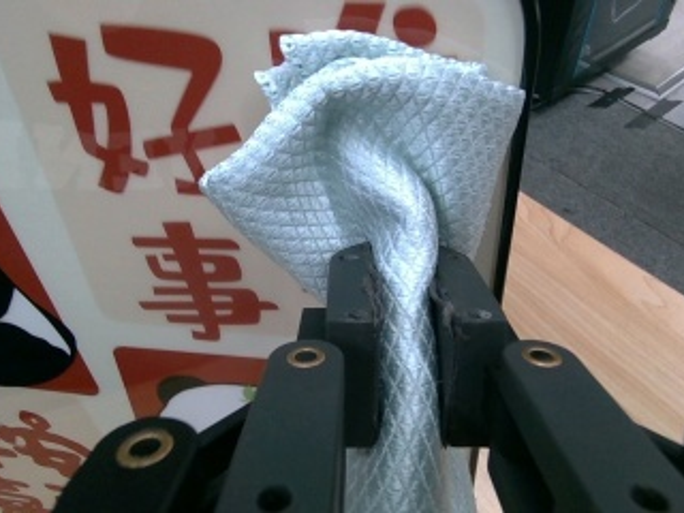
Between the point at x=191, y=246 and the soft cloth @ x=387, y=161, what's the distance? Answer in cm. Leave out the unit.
7.6
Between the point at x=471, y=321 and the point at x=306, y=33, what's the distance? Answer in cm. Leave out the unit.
5.8
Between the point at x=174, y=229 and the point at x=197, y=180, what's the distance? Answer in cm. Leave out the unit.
2.0
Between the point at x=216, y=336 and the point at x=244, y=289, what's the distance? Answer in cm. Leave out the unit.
2.7
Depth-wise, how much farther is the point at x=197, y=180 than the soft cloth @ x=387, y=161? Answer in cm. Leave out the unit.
3.7
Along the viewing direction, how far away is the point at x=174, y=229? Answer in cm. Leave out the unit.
13.8
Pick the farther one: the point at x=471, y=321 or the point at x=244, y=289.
point at x=244, y=289
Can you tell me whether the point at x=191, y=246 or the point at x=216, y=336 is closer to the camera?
point at x=191, y=246
